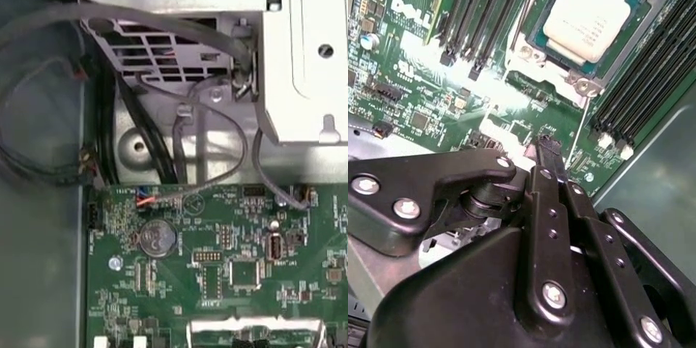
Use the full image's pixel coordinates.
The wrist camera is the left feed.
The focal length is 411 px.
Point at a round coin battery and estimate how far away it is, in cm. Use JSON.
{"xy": [156, 237], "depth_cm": 22.7}
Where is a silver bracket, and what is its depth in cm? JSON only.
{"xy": [321, 45], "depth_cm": 16.1}
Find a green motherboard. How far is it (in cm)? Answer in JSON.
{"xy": [332, 274], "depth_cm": 23.1}
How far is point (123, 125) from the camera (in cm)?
25.5
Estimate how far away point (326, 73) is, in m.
0.158
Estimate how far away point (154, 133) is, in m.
0.250
